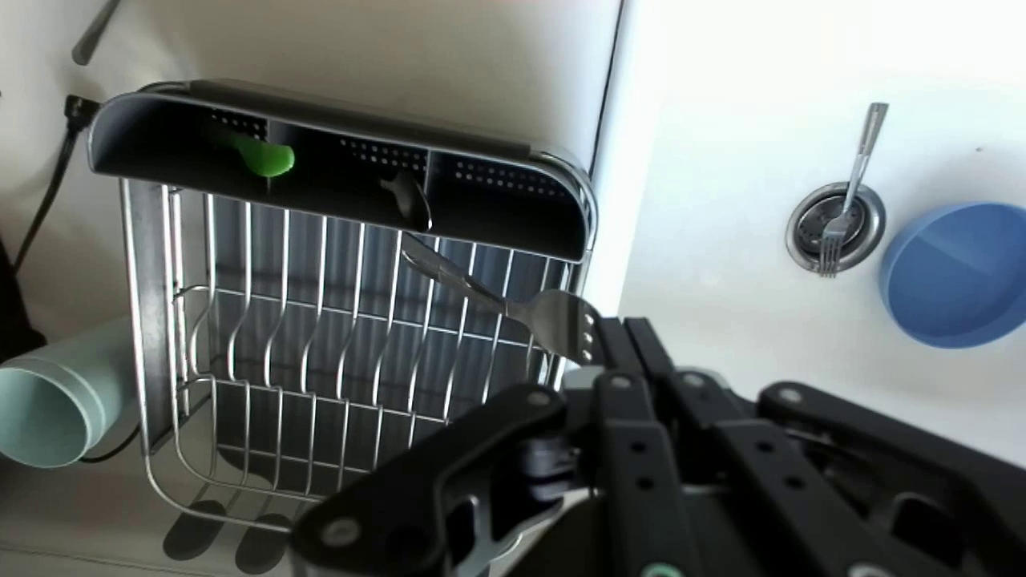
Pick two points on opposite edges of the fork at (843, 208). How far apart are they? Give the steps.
Physical size ≈ 20.6 cm
Endpoints: (822, 277), (876, 102)
Apparent size = sqrt((876 - 822)^2 + (277 - 102)^2) = 183 px
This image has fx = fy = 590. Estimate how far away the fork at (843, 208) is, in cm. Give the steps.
Depth = focal length * physical size / apparent size = 590 * 20.6 / 183 = 66.4 cm
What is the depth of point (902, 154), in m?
0.661
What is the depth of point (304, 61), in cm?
47.1
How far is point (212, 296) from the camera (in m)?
0.500
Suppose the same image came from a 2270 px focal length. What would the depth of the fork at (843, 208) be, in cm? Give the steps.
Depth = focal length * physical size / apparent size = 2270 * 20.6 / 183 = 255.5 cm
